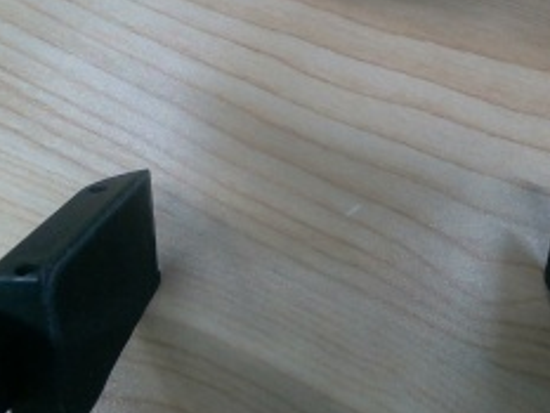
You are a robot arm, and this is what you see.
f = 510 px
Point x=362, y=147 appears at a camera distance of 0.12 metres.
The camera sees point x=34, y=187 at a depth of 0.12 metres.
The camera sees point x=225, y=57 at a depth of 0.13 metres.
